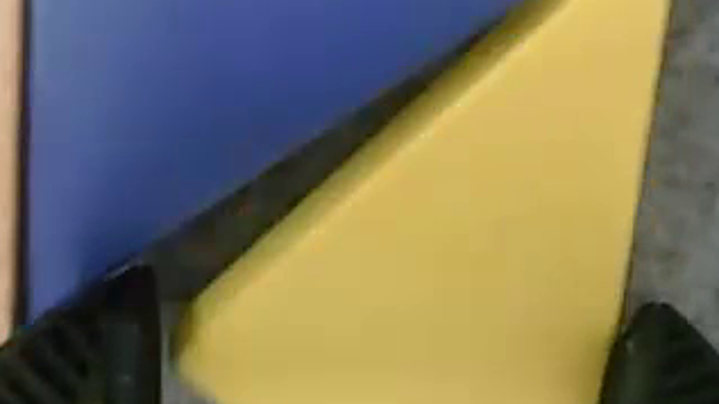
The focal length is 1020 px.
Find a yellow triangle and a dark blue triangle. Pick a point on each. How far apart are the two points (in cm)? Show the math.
Yellow triangle: pixel (409, 337), depth ≈ 12.1 cm
Dark blue triangle: pixel (198, 46), depth ≈ 10.9 cm
Gap in the image plane ≈ 4.1 cm
Depth gap = 12.1 - 10.9 = 1.2 cm
Distance = √(gap in the image plane² + depth gap²) = √(4.1² + 1.2²) = 4.3 cm
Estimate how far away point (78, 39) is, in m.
0.108
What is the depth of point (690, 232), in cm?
12.7
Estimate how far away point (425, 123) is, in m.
0.111
